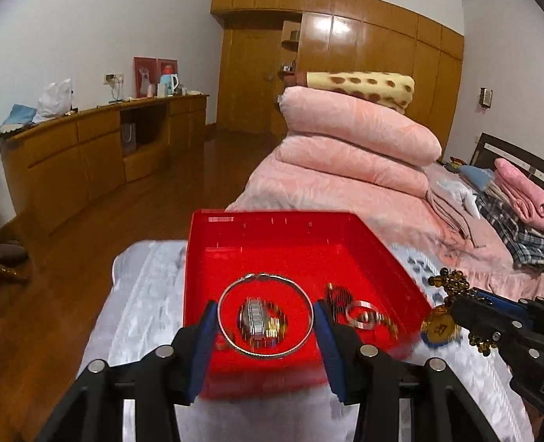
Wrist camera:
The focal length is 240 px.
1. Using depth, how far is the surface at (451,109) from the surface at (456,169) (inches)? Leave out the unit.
59.5
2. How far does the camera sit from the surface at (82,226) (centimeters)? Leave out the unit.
109.9
